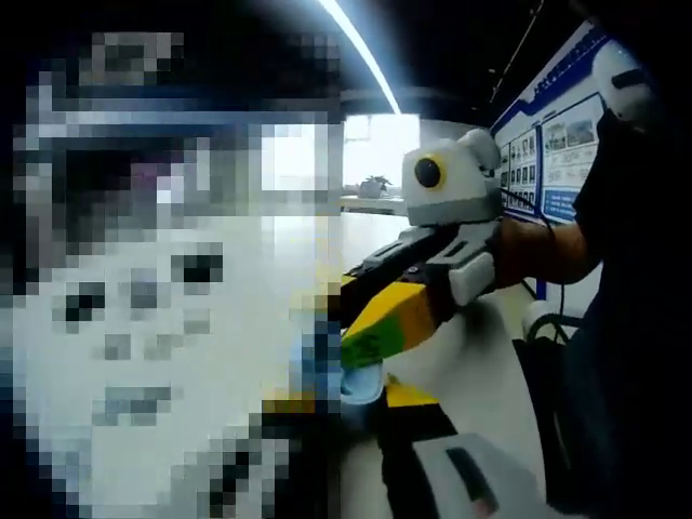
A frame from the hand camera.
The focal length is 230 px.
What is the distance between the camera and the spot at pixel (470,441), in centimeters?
About 4.8 cm

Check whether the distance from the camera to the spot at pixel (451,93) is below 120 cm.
No

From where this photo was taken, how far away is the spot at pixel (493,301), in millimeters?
About 221 mm

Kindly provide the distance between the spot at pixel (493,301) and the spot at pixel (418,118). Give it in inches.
About 188.3 in

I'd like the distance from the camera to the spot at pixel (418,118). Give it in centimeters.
About 367.1 cm

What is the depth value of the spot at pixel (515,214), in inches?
About 95.1 in

